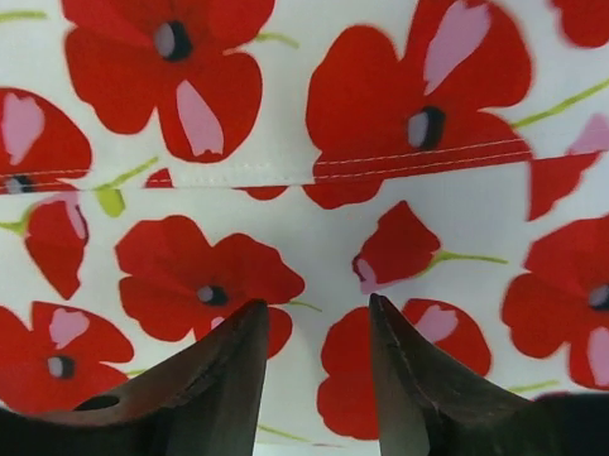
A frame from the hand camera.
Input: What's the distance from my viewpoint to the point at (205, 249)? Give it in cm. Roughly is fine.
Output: About 16 centimeters.
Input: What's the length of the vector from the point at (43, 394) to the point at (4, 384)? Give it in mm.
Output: About 15 millimeters.
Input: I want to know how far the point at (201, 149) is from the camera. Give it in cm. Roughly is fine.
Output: About 14 centimeters.
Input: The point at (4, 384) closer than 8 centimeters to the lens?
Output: No.
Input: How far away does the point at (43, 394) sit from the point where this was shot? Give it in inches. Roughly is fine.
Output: About 8 inches.
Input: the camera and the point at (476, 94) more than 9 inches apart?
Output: No.
